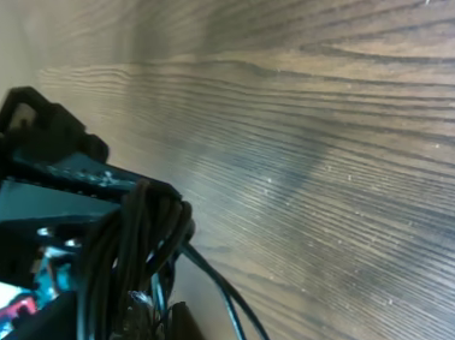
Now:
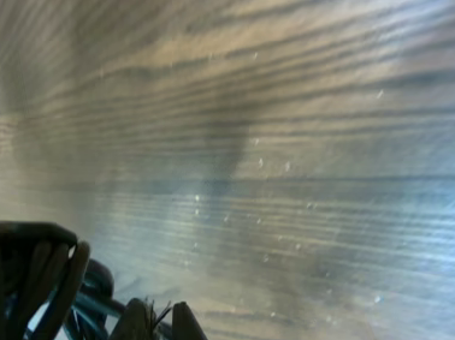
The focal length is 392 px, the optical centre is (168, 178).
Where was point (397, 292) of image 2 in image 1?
[407, 301]
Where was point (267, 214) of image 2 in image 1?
[322, 210]
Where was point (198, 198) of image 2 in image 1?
[270, 181]
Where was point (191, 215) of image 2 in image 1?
[261, 192]
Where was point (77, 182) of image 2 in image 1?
[172, 137]
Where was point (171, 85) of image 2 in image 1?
[275, 86]
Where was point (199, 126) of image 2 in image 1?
[287, 125]
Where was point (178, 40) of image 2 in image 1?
[291, 53]
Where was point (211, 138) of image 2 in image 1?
[294, 137]
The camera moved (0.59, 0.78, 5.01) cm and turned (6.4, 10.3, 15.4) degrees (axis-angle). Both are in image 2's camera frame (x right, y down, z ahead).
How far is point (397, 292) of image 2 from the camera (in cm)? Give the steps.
In image 1: (407, 301)
Lens distortion: small
With the camera's turn undone = (407, 301) rotated by (-6.4, -10.3, -15.4) degrees = (353, 281)
Parallax in x = 353 - 397 = -44 px
Pixels from centre = 353 - 168 = 185 px
Depth = (focal length × move right - pixels from centre × move ahead) / parallax = (392 × 0.59 - 185 × 5.01) / (-44) = (231.28 - 926.85) / (-44) = -695.57 / (-44) = 15.8 cm
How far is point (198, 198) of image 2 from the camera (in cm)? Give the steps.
In image 1: (270, 181)
Lens distortion: small
With the camera's turn undone = (270, 181) rotated by (-6.4, -10.3, -15.4) degrees = (201, 207)
Parallax in y = 207 - 198 = 9 px, too small to triangulate
Depth by eye ≈ 21.7 cm
